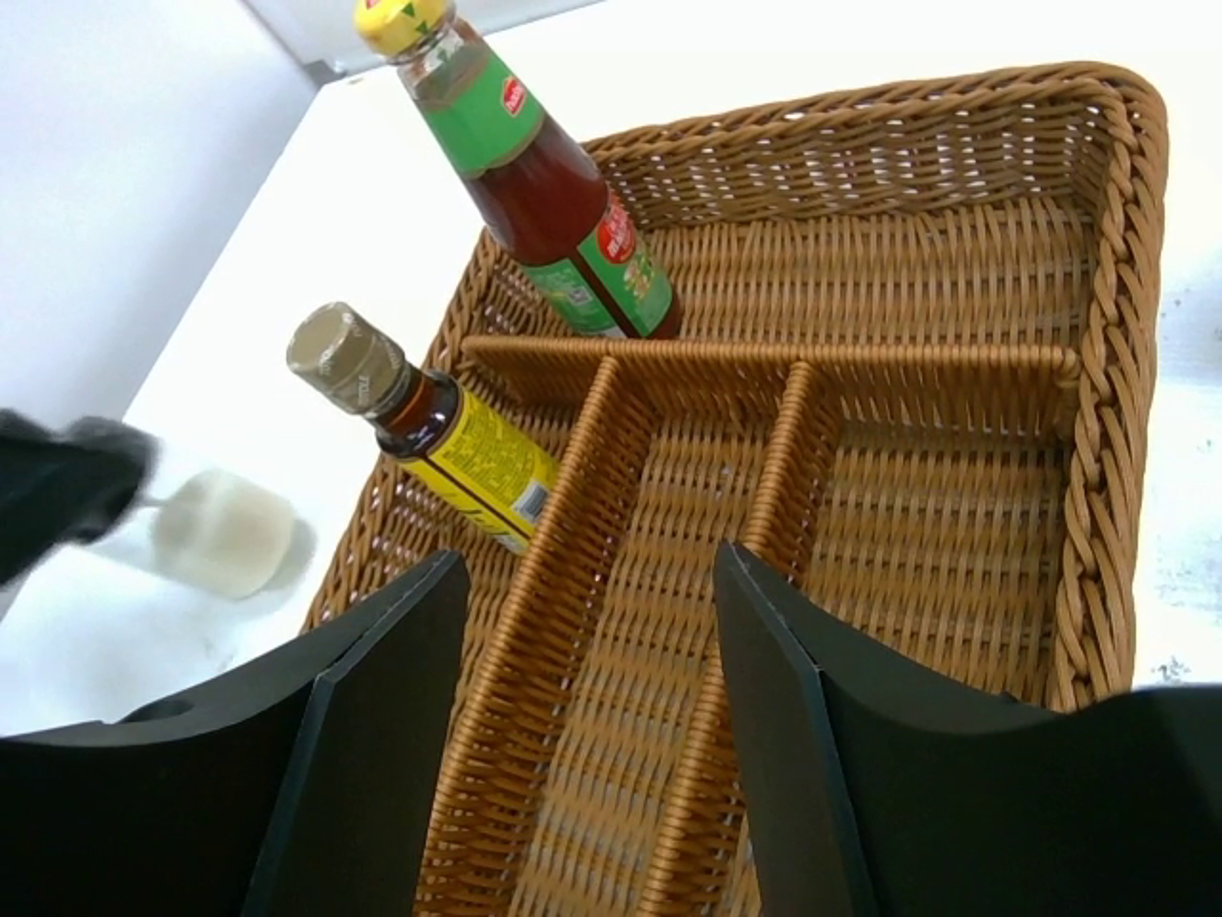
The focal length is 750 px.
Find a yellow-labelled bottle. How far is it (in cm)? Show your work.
Location: (440, 430)
Edge pixels: (300, 325), (541, 510)
Size in the image = sqrt((541 - 300)^2 + (510 - 325)^2) = 304 px
Real size ≈ 11.5 cm
Depth = focal length * real size / size in the image = 750 * 11.5 / 304 = 28.4 cm
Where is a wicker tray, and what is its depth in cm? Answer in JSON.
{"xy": [898, 402], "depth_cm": 27.6}
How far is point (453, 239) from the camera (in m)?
0.516
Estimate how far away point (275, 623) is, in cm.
42.8
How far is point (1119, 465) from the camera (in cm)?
20.3
